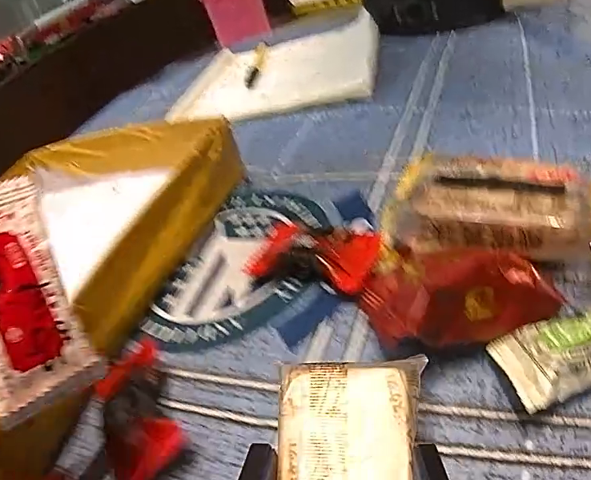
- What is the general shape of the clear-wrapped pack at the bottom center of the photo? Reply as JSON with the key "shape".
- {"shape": "rectangular"}
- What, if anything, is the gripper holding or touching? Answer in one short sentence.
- It is holding a tan snack pack in a clear wrapper.
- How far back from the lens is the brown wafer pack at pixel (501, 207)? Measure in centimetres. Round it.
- Approximately 18cm.
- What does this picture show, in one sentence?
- Several wrapped snacks and candies lie on a blue cloth with pale stripes, near a gold-sided box and a white pad with a pen on it.
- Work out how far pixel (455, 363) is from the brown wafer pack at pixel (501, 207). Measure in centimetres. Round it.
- Best guess: 7cm.
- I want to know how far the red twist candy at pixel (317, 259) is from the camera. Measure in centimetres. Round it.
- That's 21cm.
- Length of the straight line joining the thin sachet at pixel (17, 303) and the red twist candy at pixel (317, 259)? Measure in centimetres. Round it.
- ~13cm
